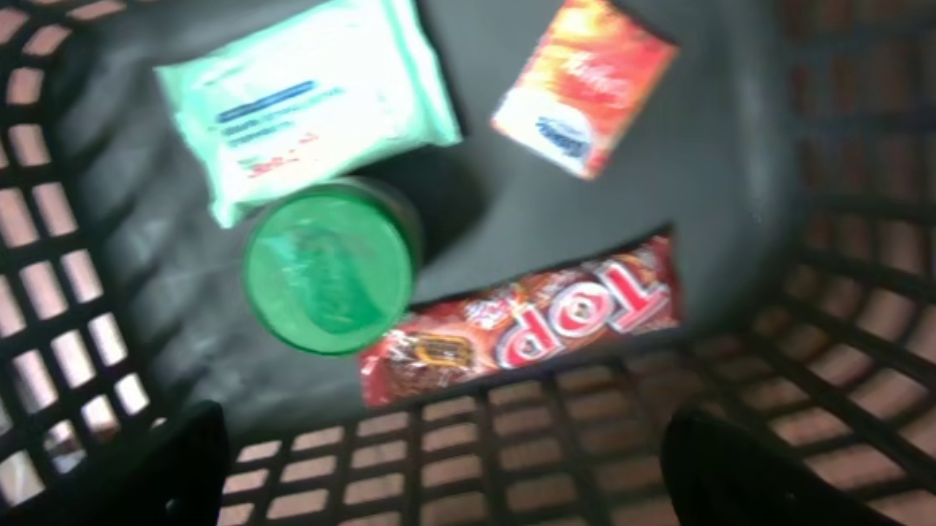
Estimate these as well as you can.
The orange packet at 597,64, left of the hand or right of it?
right

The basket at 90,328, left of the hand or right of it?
left

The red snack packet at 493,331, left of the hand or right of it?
right

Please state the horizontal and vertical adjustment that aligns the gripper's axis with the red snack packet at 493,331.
1.1 inches right; 3.5 inches down

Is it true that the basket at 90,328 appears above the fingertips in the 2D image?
yes

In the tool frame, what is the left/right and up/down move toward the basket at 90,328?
7.0 inches left; 3.3 inches down

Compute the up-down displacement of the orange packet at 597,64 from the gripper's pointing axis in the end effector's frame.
1.5 inches up

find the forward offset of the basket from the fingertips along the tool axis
5.9 inches

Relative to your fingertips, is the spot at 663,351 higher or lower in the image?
higher

